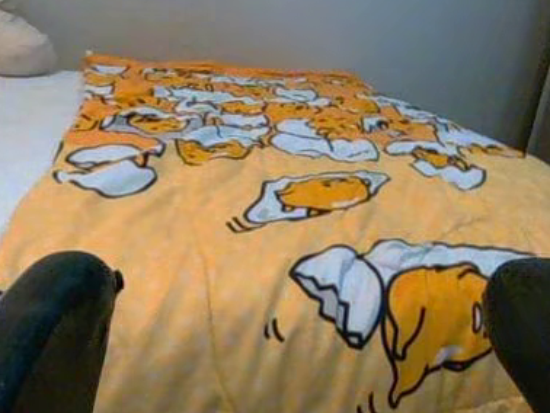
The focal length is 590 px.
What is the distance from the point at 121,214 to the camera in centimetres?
64.2

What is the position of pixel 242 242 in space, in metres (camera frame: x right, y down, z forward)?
(-0.035, 0.037, 0.608)

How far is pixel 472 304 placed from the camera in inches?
23.31

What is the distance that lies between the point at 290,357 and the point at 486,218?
0.334 m

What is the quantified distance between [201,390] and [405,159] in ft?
1.804

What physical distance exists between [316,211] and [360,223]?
0.054m

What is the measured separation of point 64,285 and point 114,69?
4.896ft

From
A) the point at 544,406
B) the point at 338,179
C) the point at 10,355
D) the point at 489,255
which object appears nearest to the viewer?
the point at 10,355

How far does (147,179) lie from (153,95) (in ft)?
1.829

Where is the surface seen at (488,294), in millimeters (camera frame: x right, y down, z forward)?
(37, 15, 103)

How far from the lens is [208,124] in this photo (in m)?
1.045

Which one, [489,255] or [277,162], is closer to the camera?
[489,255]

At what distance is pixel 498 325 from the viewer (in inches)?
3.89

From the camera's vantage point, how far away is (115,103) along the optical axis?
1.143 meters

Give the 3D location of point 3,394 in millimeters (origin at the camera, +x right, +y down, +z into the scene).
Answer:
(-29, 20, 61)

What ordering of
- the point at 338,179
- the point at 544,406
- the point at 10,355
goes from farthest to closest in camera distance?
the point at 338,179, the point at 544,406, the point at 10,355

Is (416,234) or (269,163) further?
(269,163)

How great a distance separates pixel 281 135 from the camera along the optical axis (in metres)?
1.021

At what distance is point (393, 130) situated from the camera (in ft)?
3.663

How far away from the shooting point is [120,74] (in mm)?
1422

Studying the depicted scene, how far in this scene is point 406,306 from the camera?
57.5 cm

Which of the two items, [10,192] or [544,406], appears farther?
[10,192]

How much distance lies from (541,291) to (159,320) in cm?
45.7
